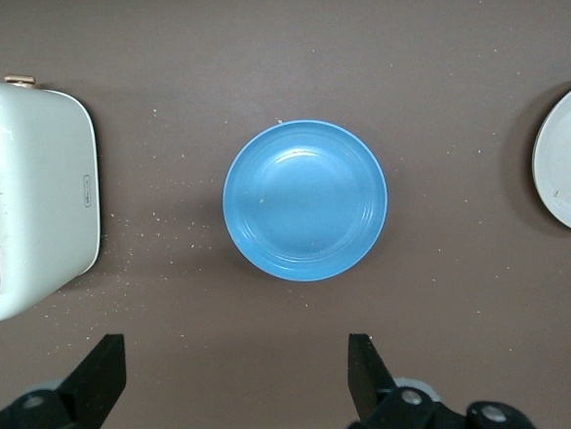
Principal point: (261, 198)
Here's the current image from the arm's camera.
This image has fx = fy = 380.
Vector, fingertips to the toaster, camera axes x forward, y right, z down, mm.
(170, -198, -121)
